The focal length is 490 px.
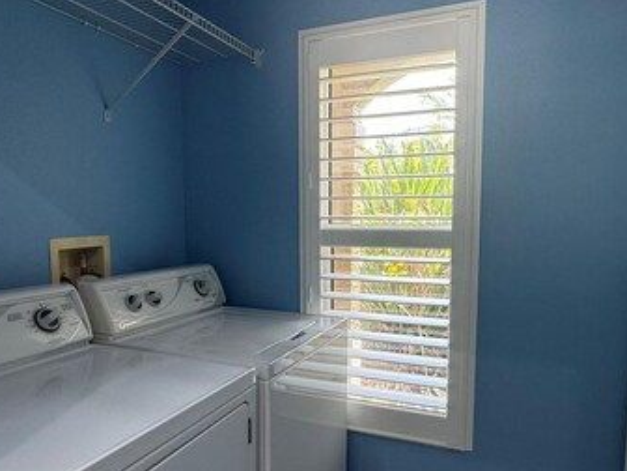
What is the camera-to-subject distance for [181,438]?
3.44ft

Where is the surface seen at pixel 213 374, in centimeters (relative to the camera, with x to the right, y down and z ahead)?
(-27, 37, 127)

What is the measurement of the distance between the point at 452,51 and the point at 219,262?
1.34 metres

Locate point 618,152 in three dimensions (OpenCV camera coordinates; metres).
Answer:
(1.03, -0.27, 1.72)

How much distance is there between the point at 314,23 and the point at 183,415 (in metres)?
1.69

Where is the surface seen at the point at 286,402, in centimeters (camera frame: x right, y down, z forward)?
(-9, 53, 149)

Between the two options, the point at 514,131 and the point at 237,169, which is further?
the point at 237,169

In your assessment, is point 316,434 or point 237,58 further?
point 237,58

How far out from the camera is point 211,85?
2310mm

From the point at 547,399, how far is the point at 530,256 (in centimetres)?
54

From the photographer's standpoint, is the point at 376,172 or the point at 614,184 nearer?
the point at 614,184

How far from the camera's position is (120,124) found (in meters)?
2.05

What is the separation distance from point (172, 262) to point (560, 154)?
1691mm

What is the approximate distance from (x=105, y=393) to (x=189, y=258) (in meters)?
1.30

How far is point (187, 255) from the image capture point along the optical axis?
2.41 meters

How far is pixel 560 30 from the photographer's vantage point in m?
1.78

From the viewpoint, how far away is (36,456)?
84cm

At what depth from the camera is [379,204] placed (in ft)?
6.69

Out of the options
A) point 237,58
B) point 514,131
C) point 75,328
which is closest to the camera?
point 75,328

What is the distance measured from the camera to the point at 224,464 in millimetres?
1197

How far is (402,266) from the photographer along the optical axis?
2.02 meters

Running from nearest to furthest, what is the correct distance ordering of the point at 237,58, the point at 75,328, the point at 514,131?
the point at 75,328, the point at 514,131, the point at 237,58

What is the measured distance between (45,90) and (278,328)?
1184 millimetres
